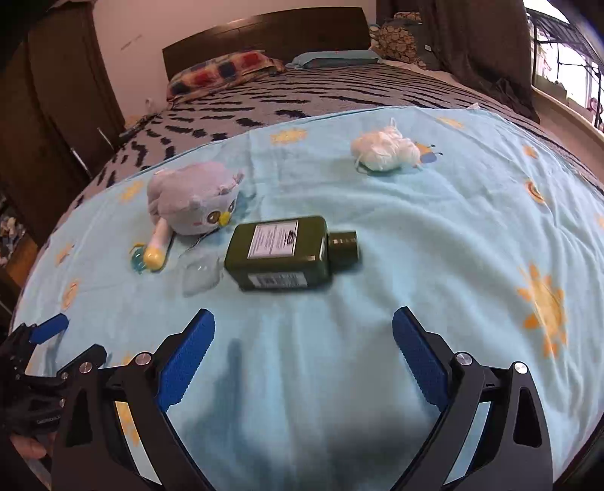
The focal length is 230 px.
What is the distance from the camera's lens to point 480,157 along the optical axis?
0.210m

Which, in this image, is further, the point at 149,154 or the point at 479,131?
the point at 149,154

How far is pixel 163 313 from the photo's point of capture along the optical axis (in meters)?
0.147

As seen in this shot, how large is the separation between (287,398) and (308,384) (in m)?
0.013

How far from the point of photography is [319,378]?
10.1 centimetres

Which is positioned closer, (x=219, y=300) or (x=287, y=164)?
(x=219, y=300)

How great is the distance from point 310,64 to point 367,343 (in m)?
1.434

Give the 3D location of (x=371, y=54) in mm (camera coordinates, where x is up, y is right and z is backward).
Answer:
(1215, 442, -1031)

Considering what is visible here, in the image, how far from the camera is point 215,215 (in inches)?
7.38

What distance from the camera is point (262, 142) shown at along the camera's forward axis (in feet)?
1.006

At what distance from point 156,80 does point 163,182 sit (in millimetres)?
1788

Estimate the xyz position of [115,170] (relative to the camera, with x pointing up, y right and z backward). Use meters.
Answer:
(0.223, -0.531, -0.478)

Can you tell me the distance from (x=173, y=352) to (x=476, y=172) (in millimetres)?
294

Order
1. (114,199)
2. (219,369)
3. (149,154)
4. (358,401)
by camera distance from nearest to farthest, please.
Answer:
(358,401)
(219,369)
(114,199)
(149,154)

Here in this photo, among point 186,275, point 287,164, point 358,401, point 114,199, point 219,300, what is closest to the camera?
point 358,401

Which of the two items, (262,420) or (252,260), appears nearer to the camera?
(262,420)

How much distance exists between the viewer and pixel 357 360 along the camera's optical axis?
0.339ft

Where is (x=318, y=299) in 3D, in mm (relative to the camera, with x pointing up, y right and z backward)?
(-30, 10, -133)

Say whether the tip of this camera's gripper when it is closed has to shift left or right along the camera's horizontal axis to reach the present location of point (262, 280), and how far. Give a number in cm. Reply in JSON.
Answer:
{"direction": "left", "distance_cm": 2.5}

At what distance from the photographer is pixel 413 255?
0.135 m

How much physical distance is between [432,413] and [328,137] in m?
0.306

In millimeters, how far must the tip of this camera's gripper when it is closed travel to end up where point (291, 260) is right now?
31

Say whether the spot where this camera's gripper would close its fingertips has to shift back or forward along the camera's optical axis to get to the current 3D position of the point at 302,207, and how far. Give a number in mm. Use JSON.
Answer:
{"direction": "forward", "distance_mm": 61}

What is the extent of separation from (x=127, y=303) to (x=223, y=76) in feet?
4.295

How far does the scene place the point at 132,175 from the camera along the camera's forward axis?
1.289ft

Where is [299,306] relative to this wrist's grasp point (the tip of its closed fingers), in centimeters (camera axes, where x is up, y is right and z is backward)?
(0.3, -0.2, -0.3)

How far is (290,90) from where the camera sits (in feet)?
1.948
